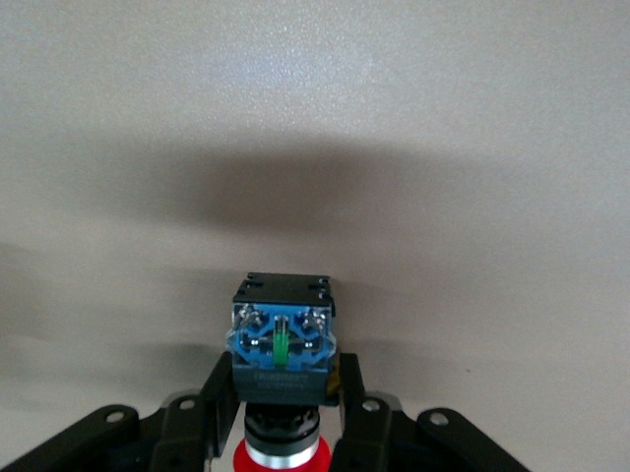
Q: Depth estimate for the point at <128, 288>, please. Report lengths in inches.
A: 5.8
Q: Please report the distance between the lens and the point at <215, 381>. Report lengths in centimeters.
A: 13.3
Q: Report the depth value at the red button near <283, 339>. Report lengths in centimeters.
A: 12.5
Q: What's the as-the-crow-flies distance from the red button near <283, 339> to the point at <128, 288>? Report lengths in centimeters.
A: 6.8
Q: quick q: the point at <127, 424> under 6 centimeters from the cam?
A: no
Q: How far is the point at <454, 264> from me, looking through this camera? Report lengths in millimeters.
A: 147
